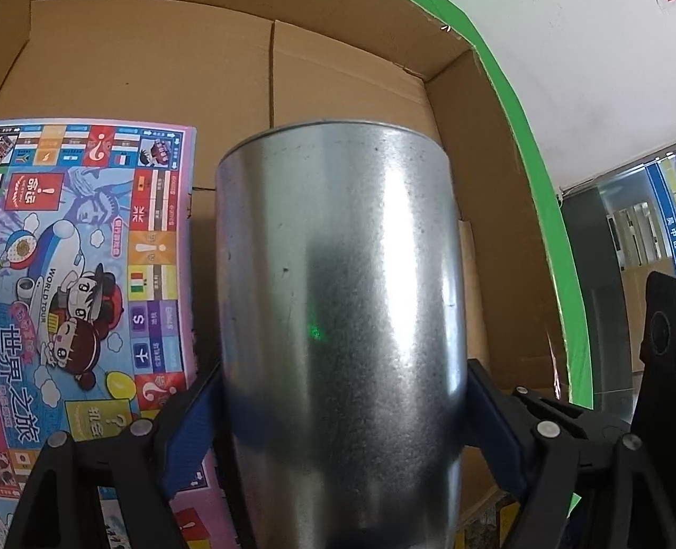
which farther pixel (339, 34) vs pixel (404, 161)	pixel (339, 34)
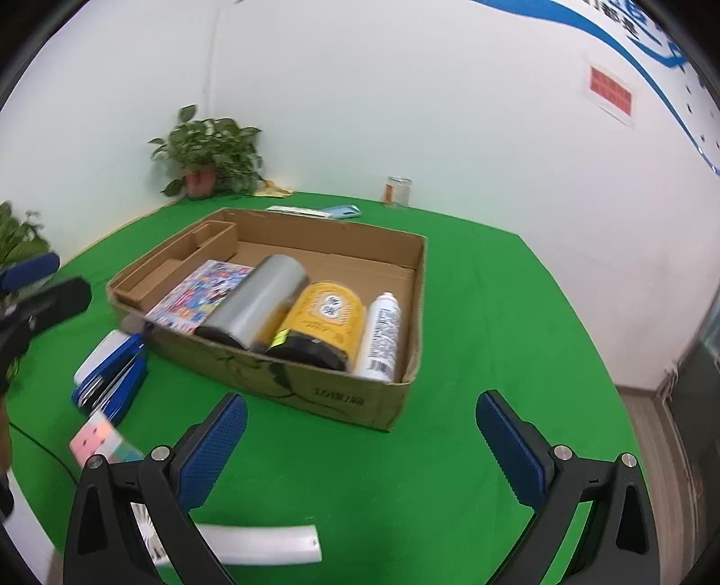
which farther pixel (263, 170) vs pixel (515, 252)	pixel (263, 170)
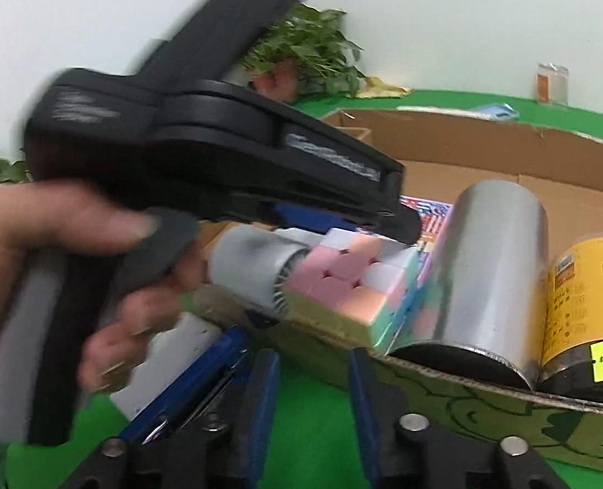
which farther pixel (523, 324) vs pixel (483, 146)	pixel (483, 146)
